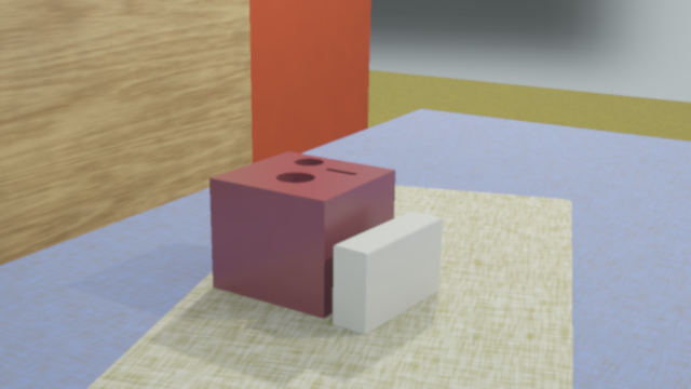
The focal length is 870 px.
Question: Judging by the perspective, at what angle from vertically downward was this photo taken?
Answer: Around 73 degrees

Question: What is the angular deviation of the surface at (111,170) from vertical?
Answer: Around 0 degrees

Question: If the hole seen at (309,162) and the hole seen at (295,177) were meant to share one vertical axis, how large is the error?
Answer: Around 4 cm

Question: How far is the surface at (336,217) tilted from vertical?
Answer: Around 0 degrees

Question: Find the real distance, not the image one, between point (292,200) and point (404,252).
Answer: Around 8 cm

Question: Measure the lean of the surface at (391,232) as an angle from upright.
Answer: Around 90 degrees

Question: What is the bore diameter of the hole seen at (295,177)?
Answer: Around 3 cm

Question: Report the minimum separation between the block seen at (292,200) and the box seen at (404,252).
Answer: Around 1 cm

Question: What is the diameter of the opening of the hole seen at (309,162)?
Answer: Around 2 cm

